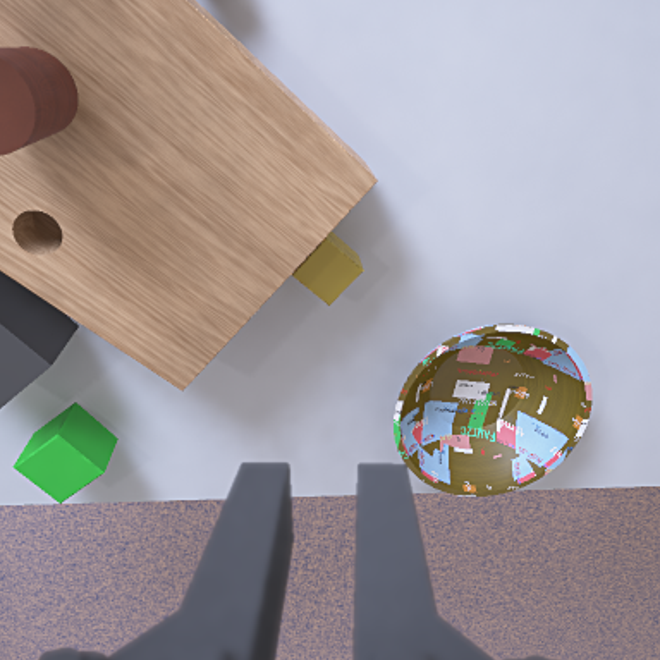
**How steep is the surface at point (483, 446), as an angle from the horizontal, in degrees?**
roughly 45 degrees

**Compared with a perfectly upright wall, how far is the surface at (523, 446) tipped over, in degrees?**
roughly 40 degrees

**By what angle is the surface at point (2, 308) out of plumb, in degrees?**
roughly 0 degrees

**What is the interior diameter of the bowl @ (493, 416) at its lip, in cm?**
roughly 13.2 centimetres

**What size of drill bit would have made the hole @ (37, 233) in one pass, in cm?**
roughly 2.5 centimetres

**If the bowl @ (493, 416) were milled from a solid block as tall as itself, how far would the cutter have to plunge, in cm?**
roughly 3.8 centimetres

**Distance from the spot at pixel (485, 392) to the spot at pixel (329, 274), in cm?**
roughly 16.4 centimetres

